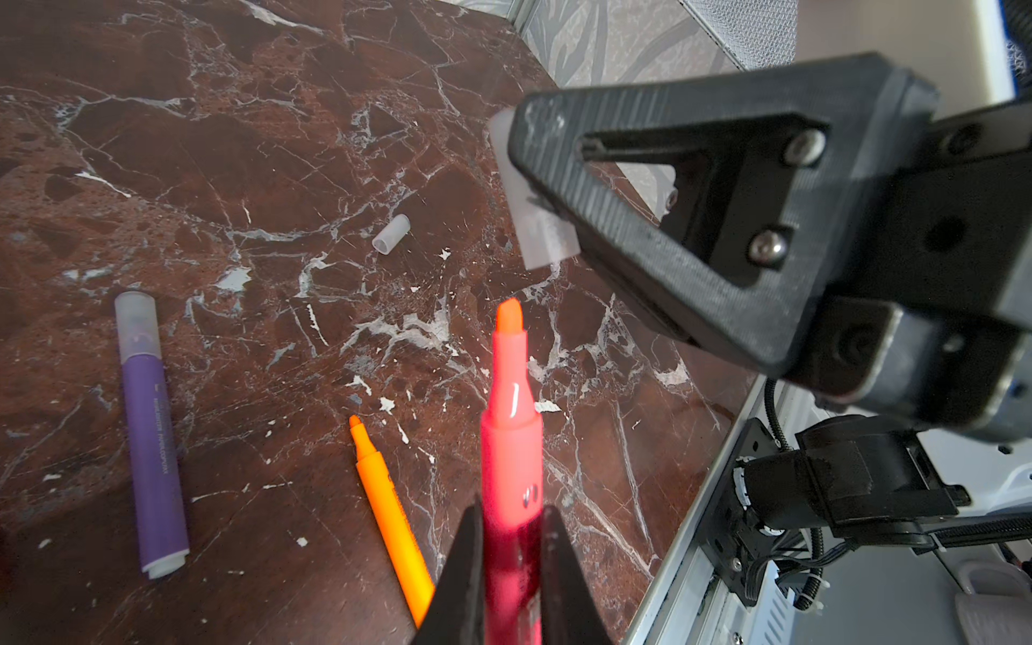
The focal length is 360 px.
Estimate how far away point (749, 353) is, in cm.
8.1
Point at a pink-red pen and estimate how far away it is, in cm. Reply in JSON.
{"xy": [510, 424], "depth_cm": 7.2}
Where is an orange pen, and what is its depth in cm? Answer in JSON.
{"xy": [403, 549], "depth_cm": 20.3}
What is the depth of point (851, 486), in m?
0.278
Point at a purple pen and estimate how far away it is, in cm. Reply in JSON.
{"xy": [152, 446], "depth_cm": 17.3}
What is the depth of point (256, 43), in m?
0.336
